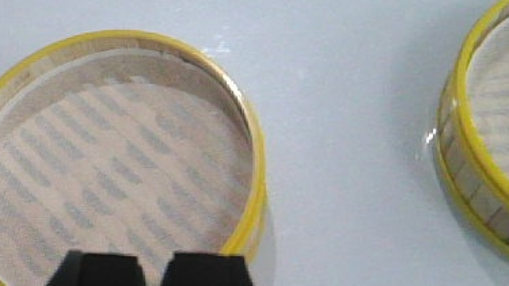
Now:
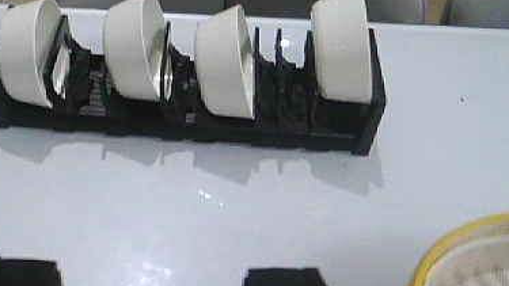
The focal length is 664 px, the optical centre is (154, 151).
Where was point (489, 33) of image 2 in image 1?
out of view
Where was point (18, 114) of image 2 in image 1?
out of view
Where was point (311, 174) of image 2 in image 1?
out of view
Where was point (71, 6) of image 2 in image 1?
out of view
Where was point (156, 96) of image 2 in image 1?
out of view
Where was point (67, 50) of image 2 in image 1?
out of view
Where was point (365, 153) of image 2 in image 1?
out of view
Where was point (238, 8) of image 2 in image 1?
out of view
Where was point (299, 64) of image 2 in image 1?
out of view
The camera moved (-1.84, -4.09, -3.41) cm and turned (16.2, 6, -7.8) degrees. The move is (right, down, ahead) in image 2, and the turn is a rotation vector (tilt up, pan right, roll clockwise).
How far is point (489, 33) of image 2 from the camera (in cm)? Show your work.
Match in image 1: out of view, so can't triangulate
Depth ≈ 83.5 cm
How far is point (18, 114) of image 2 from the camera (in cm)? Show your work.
Match in image 1: out of view, so can't triangulate
Depth ≈ 70.7 cm
